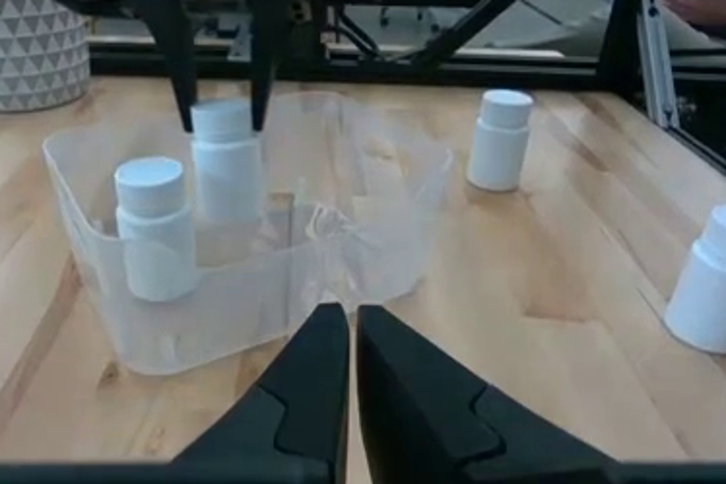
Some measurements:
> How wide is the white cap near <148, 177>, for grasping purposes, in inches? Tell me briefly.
About 1.3 inches across.
